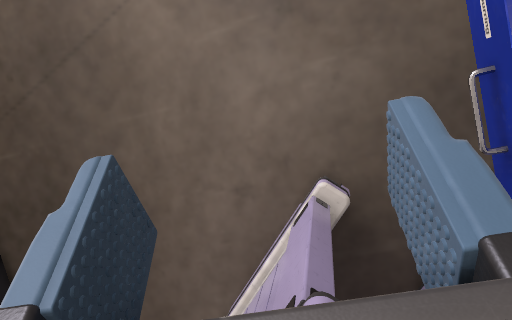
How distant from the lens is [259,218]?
141.4 cm

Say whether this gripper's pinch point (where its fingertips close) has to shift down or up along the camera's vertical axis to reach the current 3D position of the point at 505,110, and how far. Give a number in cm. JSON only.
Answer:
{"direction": "up", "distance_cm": 8.7}

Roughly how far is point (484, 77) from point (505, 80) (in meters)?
0.085

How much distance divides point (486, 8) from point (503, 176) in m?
0.300

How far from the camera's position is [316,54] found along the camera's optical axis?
1291mm

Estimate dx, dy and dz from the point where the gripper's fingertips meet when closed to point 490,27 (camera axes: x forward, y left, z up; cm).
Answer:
(53.7, -38.4, 22.2)

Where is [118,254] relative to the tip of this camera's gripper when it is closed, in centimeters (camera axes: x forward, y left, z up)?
(-1.5, 4.0, -2.2)

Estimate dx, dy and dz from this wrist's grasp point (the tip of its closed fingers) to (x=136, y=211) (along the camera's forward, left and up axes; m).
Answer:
(0.000, 0.039, -0.012)

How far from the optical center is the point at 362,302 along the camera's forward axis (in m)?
0.064

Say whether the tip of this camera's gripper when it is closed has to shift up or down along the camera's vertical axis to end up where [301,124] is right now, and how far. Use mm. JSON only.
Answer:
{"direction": "up", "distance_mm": 121}

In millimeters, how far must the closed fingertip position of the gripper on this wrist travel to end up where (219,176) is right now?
1287

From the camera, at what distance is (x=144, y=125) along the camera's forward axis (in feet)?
4.672

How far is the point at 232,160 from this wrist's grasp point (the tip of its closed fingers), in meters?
1.265

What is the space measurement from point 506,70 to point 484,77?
9.5 cm

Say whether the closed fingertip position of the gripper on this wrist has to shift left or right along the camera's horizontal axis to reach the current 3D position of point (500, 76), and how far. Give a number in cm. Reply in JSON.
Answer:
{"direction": "right", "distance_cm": 40.1}

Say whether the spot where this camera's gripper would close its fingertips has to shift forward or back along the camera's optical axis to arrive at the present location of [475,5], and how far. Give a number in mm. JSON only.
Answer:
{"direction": "forward", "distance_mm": 577}

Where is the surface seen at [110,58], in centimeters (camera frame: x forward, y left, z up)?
(140.3, 50.0, 34.9)

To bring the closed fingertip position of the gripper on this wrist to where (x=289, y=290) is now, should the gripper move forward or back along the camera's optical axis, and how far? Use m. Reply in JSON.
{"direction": "forward", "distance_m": 0.570}

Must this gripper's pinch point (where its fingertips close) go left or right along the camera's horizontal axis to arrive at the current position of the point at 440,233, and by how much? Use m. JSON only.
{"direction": "right", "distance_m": 0.039}

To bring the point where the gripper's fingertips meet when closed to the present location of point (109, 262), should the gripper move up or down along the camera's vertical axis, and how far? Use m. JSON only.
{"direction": "down", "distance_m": 0.023}
